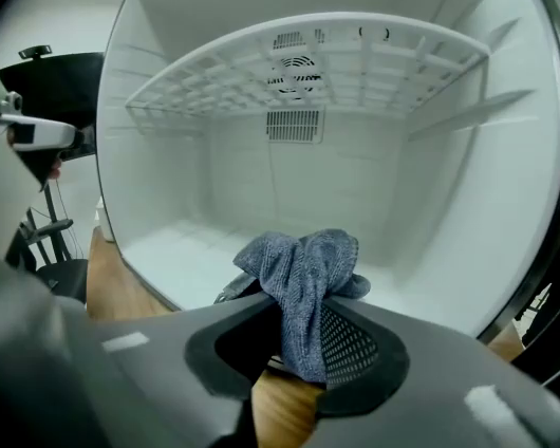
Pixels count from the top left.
the liner floor at (188, 249) → the spot at pixel (442, 254) length: 28.3 cm
lens-to-spot at pixel (217, 106) distance: 21.2 cm
camera-to-spot at pixel (443, 148) distance: 7.6 cm
distance from camera to the liner floor at (188, 249): 22.2 cm
the spot at pixel (187, 290) distance to camera: 15.8 cm
distance camera to the spot at pixel (333, 183): 23.6 cm
the spot at pixel (442, 254) z distance from camera: 7.3 cm
viewer distance to the spot at pixel (216, 96): 17.1 cm
